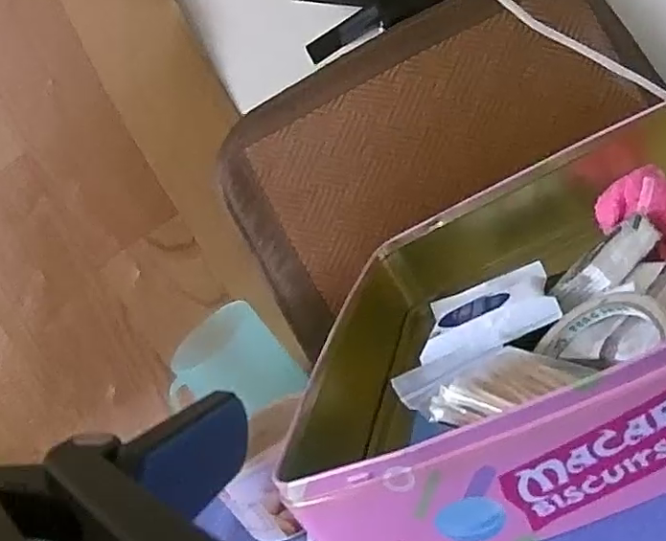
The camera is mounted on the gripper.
Question: Which is the more faraway one, the surface at (496,80) or the surface at (55,404)?
Answer: The surface at (55,404)

Question: Is it more than 30 cm from the camera to the surface at (122,394)?
Answer: Yes

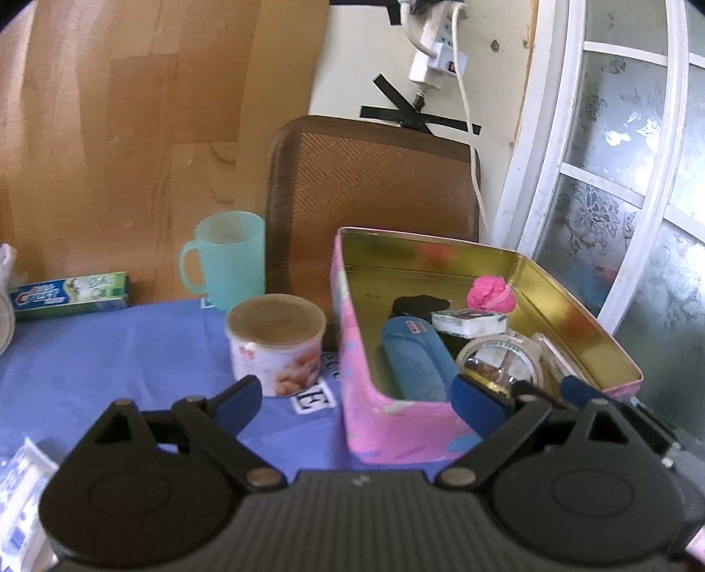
Question: Which is the more faraway one, the surface at (539,465) or the surface at (450,182)?
Answer: The surface at (450,182)

Question: Is it more than 50 cm from the camera to the surface at (349,104)?
Answer: No

